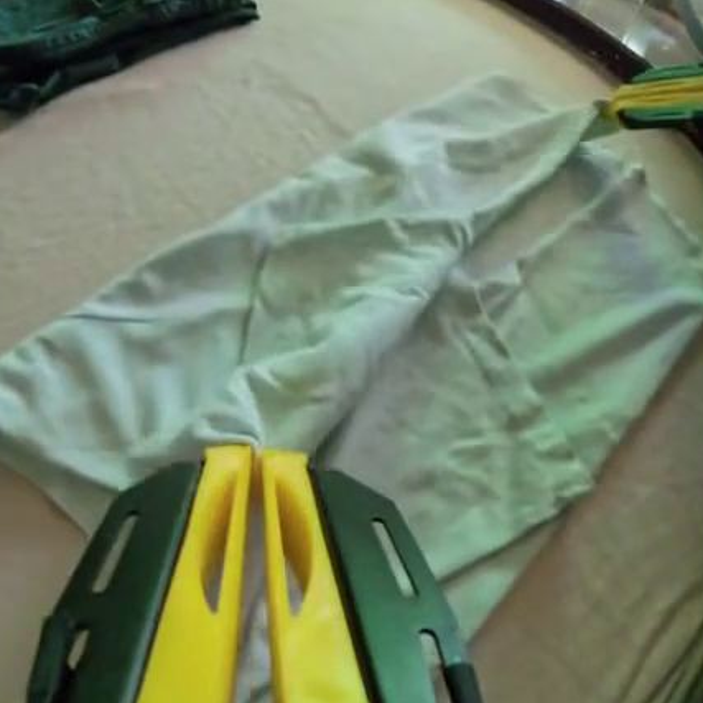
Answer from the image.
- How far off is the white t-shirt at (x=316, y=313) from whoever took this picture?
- 237 mm
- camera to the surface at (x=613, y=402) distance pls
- 250 mm
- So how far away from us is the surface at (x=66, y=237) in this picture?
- 246 mm
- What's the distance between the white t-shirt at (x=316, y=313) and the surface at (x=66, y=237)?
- 160 mm
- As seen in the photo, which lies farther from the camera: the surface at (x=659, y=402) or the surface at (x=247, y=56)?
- The surface at (x=247, y=56)
